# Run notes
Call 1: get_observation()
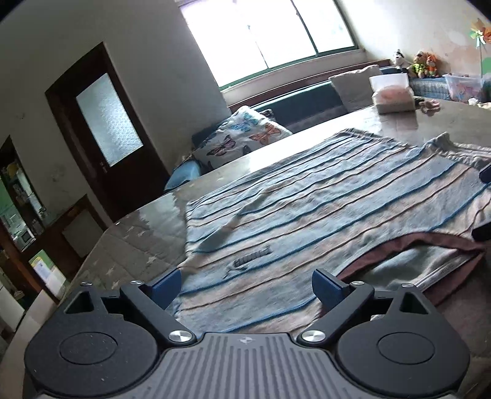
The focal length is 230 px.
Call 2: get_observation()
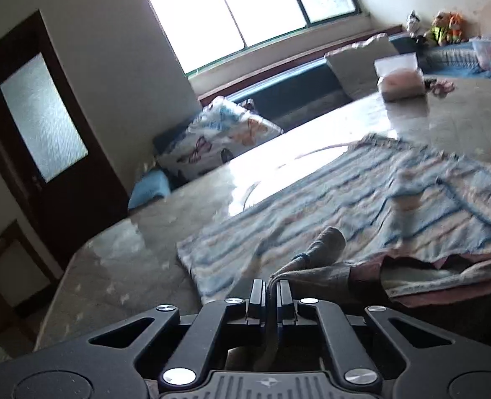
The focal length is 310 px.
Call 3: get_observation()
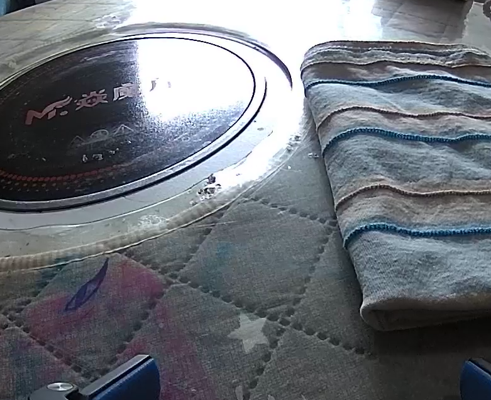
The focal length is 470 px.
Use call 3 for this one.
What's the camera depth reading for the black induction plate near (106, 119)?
0.3 m
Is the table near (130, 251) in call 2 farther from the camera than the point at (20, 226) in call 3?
yes
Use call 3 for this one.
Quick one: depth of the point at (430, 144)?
0.2 m
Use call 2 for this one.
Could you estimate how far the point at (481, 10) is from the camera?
1.4 m
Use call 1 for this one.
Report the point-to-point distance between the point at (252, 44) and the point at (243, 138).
1.6 m
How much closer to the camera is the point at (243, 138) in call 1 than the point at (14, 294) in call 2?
0.6 m
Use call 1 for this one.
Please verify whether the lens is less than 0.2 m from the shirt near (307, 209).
no
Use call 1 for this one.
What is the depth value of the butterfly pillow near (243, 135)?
1.6 m
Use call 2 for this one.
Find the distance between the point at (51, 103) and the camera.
2.1 m
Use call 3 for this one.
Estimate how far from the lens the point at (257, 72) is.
0.3 m
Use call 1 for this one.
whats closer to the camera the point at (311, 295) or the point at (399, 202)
the point at (311, 295)
